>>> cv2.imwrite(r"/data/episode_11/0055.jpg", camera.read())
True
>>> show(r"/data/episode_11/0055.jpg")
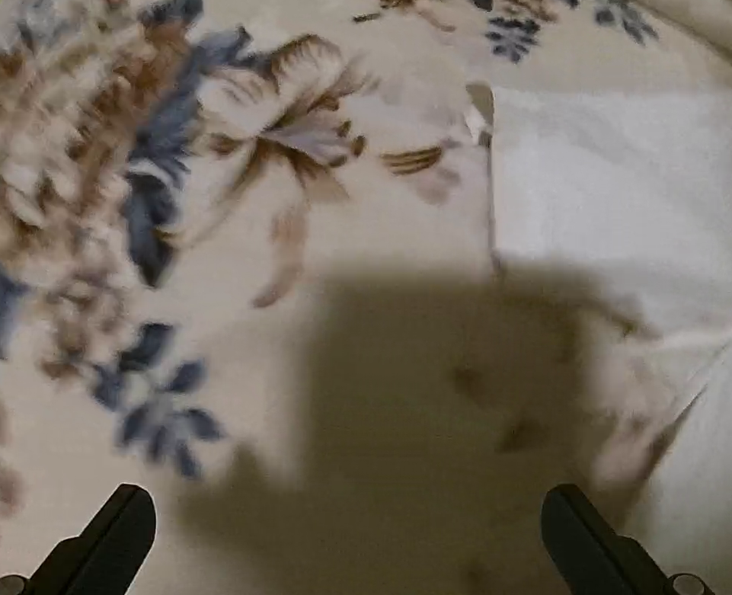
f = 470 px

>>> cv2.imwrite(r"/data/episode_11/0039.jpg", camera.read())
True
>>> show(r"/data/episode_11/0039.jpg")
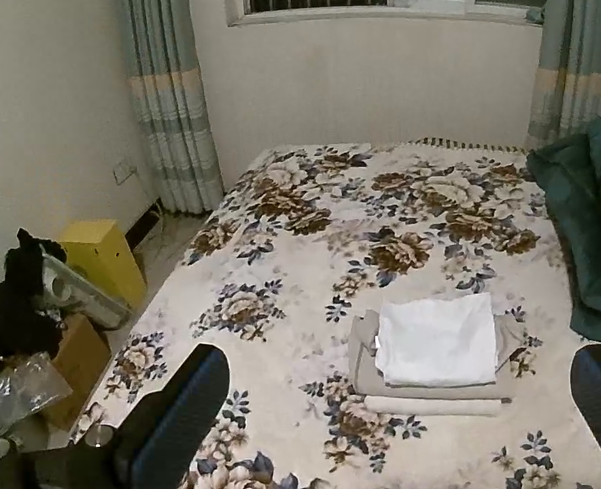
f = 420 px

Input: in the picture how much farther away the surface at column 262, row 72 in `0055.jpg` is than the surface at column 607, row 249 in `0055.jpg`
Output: around 0.036 meters
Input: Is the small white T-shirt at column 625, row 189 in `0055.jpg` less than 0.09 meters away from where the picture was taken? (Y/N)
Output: N
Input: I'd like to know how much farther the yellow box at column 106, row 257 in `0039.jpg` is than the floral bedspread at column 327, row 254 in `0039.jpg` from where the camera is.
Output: around 0.436 meters
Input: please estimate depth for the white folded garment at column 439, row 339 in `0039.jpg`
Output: around 0.656 meters
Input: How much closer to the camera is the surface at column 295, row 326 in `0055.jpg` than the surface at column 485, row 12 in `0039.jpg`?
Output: 1.089 meters
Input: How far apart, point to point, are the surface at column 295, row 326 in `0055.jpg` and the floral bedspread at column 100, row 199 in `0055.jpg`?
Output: around 0.125 meters
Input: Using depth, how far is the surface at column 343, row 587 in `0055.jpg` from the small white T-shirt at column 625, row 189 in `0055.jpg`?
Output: around 0.208 meters
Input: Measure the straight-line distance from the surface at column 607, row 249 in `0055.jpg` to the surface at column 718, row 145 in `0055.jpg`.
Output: around 0.118 meters
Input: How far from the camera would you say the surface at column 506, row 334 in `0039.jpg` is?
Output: around 0.652 meters
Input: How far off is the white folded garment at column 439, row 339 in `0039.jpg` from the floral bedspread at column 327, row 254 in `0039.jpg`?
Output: around 0.435 meters
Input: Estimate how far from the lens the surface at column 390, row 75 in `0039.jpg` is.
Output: around 1.496 meters
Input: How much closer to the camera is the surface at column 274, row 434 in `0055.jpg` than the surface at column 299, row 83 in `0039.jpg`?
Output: 1.484 meters
